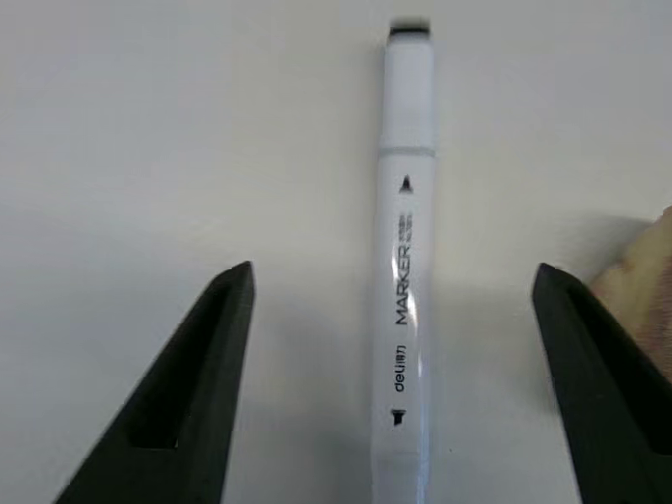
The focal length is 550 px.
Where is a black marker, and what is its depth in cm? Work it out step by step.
Position in the image: (402, 304)
Opposite edges: (374, 301), (429, 302)
Size in the image = √((429 − 374)² + (302 − 301)²) = 55 px
Actual size ≈ 1.6 cm
Depth = focal length × actual size ÷ size in the image = 550 × 1.6 ÷ 55 = 16.0 cm
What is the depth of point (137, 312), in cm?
16.5
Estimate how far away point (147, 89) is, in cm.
17.6
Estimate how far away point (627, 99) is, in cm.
16.4
